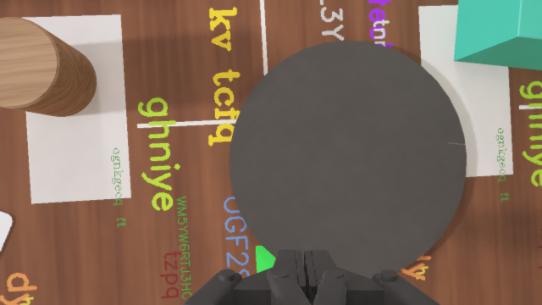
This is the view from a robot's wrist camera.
Hand cam up/down from the gripper's centerline for the cylinder: up
required lateral move for the cylinder: left
sideways move to the coaster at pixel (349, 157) (inches; count left as positive): -0.9
end effector tip to the spot at pixel (168, 152) distance (inches): 3.1
fingertip line-up move for the spot at pixel (386, 0) (inches; use signs: + is left and down): [-1.6, -3.5]
Up/down (gripper camera) from the tool axis to the coaster: up
